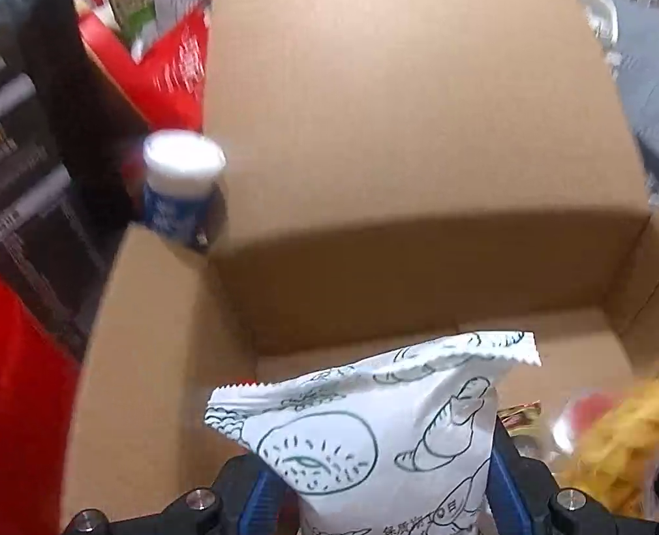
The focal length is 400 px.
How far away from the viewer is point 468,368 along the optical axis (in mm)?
87

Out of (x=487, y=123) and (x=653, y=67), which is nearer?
(x=487, y=123)

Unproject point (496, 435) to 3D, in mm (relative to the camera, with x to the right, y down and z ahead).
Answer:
(43, 43, 90)

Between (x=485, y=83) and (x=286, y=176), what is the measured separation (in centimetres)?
10.8

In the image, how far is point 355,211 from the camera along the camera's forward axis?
0.169m

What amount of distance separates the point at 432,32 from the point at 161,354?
194 millimetres

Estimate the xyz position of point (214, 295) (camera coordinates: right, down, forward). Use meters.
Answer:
(-0.051, 0.012, 0.171)

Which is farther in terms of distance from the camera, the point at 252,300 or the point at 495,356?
the point at 252,300

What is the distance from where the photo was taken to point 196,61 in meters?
0.272

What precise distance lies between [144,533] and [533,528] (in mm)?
82

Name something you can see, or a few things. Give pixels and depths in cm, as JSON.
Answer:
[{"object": "white snack packet", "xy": [383, 450], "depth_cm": 8.0}, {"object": "open cardboard box", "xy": [416, 150], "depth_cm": 17.2}, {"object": "white-capped bottle", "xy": [181, 183], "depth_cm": 14.5}]

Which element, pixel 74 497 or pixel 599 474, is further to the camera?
pixel 599 474

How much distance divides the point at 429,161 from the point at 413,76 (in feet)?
0.153

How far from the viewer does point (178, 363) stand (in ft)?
0.425

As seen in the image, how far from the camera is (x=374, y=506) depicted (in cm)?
7.7

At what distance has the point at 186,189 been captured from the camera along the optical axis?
0.484 ft

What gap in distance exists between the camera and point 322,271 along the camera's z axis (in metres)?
0.183

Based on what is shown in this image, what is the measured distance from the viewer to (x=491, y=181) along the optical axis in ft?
0.557
